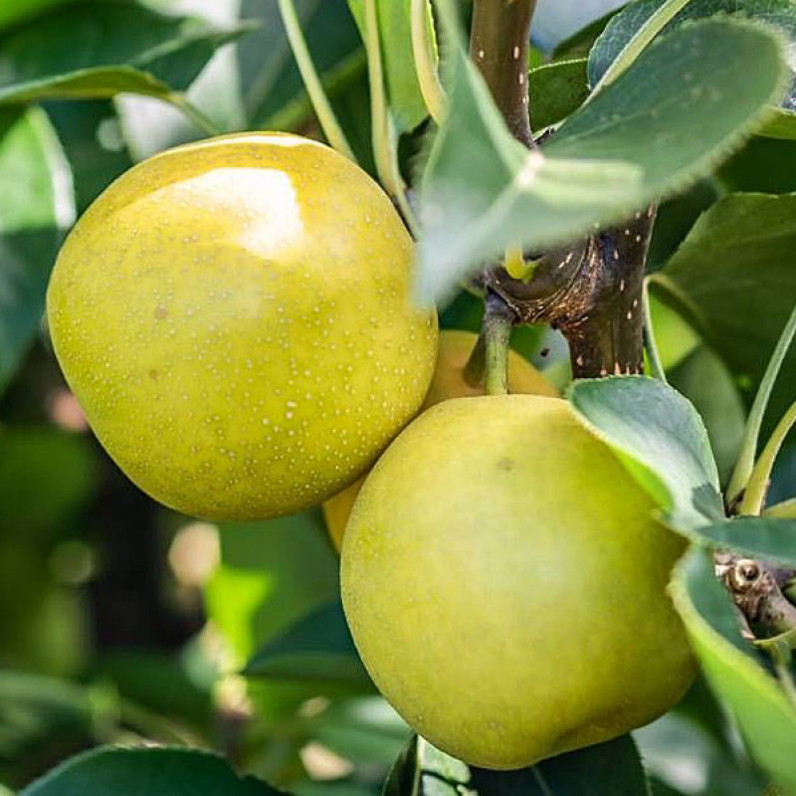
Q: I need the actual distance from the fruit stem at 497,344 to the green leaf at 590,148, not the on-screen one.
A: around 8.9 cm
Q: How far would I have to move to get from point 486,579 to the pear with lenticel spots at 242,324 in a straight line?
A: around 7.1 cm
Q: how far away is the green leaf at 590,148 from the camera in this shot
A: around 38.8 cm
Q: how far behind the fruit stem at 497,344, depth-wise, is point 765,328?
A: around 10.5 cm
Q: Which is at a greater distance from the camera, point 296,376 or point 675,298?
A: point 675,298
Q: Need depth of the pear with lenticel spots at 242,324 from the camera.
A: around 42.8 cm
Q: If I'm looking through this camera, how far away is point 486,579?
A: around 41.2 cm
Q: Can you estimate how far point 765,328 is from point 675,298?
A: around 2.6 cm
